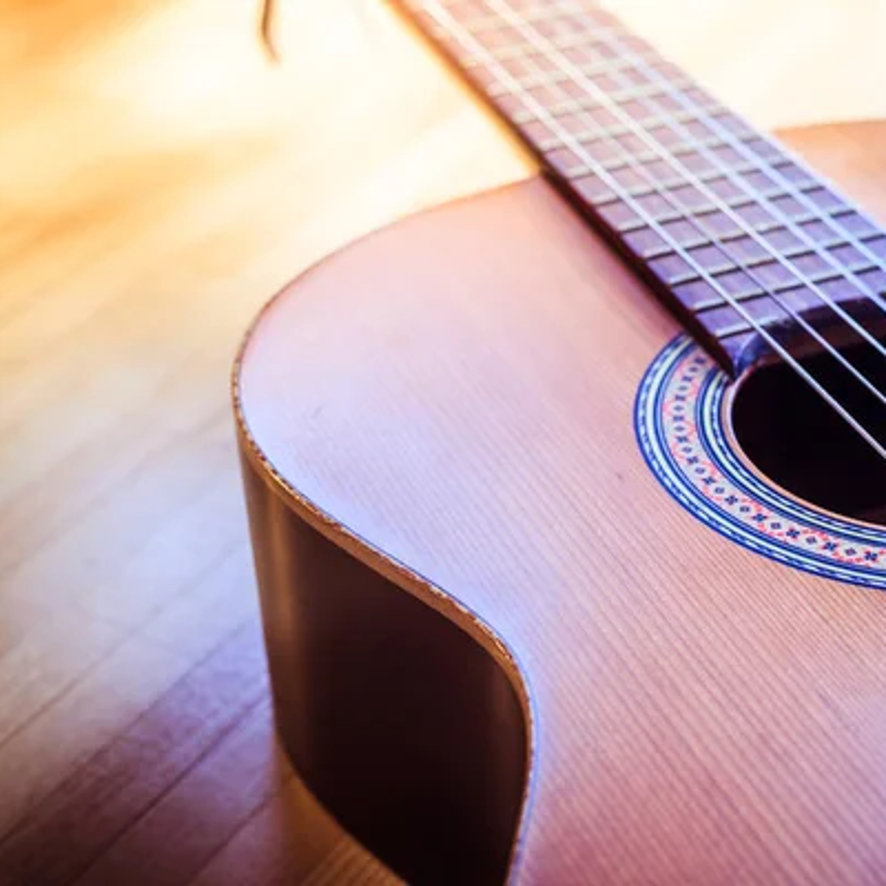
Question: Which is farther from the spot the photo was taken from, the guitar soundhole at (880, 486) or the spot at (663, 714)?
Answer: the guitar soundhole at (880, 486)

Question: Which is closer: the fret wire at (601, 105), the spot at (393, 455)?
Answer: the spot at (393, 455)

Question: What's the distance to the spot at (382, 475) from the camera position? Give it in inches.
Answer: 17.1 inches

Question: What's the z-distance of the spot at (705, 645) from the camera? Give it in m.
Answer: 0.400 metres

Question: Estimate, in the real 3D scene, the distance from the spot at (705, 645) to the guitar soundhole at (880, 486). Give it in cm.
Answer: 10.1 centimetres

